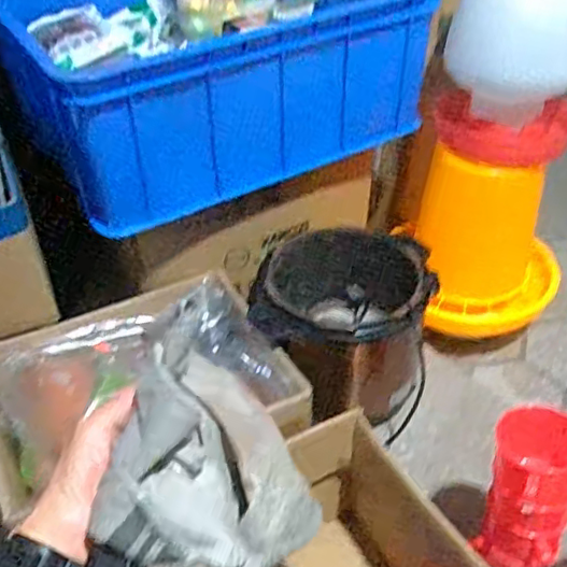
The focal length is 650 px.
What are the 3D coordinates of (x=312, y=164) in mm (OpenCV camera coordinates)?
(46, -188, 1035)

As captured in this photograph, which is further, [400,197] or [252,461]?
[400,197]

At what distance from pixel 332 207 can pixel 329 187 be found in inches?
1.72

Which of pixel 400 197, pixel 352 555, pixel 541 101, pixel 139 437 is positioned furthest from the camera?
pixel 400 197

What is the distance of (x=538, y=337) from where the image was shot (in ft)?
4.184

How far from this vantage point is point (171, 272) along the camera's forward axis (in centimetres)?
107.8

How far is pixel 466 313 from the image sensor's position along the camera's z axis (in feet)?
3.808

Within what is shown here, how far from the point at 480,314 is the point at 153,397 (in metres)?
0.864

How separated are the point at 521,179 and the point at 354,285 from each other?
0.331m

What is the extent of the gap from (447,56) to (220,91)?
40.4cm

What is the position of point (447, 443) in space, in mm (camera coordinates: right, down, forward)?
(265, 260, 1033)

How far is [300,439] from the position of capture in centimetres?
80.6

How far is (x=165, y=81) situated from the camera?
2.673ft

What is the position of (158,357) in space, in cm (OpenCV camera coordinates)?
(-8.4, 5.0, 44.0)

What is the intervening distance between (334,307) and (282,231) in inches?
6.32

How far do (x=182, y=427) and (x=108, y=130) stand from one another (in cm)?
49.8

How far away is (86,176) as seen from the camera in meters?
0.849

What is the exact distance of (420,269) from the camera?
40.38 inches

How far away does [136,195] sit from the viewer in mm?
882

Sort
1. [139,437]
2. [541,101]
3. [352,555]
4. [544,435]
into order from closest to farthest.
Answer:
[139,437] < [544,435] < [352,555] < [541,101]

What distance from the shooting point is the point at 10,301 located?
3.171 ft

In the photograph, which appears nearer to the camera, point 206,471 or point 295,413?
point 206,471

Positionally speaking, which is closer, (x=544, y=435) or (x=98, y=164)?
(x=544, y=435)
